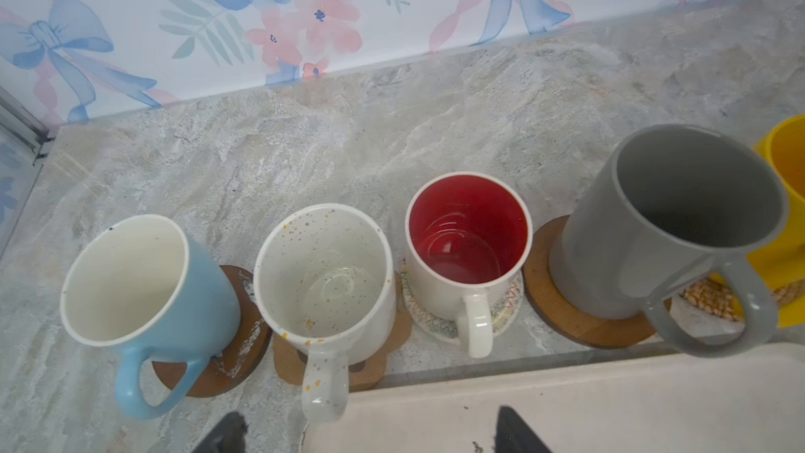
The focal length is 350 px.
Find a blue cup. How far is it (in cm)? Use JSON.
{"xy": [148, 295], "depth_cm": 27.5}
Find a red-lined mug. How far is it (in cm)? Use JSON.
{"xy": [469, 222], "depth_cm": 29.6}
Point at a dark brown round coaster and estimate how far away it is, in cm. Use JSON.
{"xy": [230, 368], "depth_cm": 28.7}
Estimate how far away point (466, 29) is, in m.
0.465
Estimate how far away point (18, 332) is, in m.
0.341
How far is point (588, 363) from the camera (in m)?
0.266
